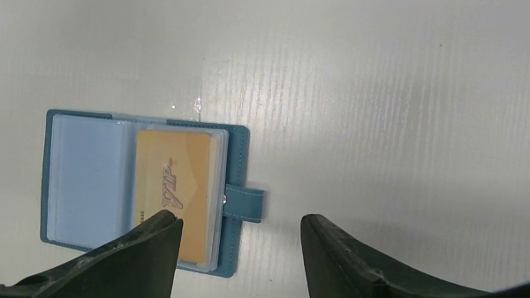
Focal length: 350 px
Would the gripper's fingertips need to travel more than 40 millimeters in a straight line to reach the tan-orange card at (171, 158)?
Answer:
yep
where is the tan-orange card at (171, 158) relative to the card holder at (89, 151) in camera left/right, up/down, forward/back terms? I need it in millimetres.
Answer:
right: 63 millimeters / down: 6 millimeters / back: 15 millimeters
